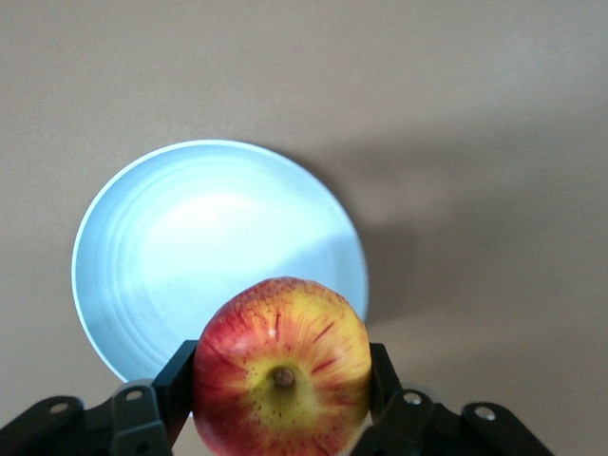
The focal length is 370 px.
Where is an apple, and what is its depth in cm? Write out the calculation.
Pixel: (281, 375)
Endpoints: (193, 366), (370, 366)
Size in pixels = 370 - 193 = 177 px
True size ≈ 6.3 cm
Depth = focal length · true size / size in pixels = 370 · 6.3 / 177 = 13.2 cm
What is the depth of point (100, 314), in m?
0.258
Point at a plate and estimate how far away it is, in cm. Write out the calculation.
Pixel: (203, 218)
Endpoints: (72, 286), (344, 210)
Size in pixels = √((344 - 72)² + (286 - 210)²) = 282 px
True size ≈ 18.8 cm
Depth = focal length · true size / size in pixels = 370 · 18.8 / 282 = 24.7 cm
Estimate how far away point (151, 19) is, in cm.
23.7
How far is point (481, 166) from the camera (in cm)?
25.4
